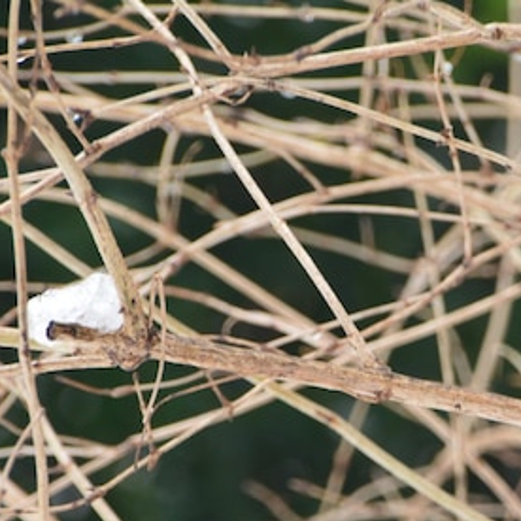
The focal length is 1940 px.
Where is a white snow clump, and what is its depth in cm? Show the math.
Location: (76, 308)
Edge pixels: (29, 319), (117, 297)
Apparent size = √((117 - 29)² + (319 - 297)²) = 91 px
True size ≈ 2.3 cm
Depth = focal length × true size / apparent size = 1940 × 2.3 / 91 = 49.0 cm
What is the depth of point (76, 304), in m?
0.486
